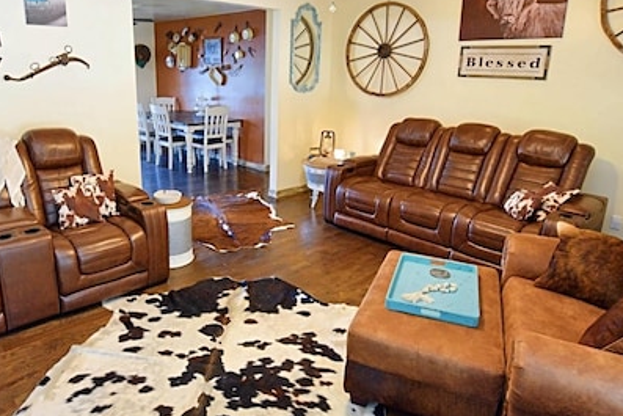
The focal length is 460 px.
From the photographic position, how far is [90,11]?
3.44 m

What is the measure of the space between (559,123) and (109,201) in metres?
3.83

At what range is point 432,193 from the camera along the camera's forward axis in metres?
4.26

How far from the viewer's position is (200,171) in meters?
6.77

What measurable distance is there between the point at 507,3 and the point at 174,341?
400cm

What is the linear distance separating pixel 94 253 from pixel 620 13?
14.0 ft

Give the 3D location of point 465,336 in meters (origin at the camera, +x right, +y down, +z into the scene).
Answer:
(0.63, 0.54, 2.07)

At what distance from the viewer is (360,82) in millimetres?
5541

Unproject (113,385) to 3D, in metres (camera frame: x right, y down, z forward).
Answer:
(-0.97, 0.87, 2.21)

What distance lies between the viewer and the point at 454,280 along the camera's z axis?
2502mm

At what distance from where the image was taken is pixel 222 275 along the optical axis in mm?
3470

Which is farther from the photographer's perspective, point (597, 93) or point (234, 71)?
point (234, 71)

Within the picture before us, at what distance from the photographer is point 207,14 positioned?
7.28 m

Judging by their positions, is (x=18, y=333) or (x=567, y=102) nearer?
(x=18, y=333)

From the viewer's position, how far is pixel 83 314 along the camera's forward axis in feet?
9.23

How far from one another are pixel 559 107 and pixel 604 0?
868 mm

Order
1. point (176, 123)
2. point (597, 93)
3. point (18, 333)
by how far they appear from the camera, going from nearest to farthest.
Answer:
point (18, 333) → point (597, 93) → point (176, 123)

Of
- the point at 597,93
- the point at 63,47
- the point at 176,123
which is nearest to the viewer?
the point at 63,47

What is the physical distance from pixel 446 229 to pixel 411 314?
5.80 ft

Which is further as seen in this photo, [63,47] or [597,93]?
[597,93]

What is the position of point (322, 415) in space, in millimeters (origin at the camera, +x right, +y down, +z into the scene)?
(36, 934, 2161)

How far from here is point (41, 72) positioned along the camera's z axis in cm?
327

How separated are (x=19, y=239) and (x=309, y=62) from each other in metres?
3.99
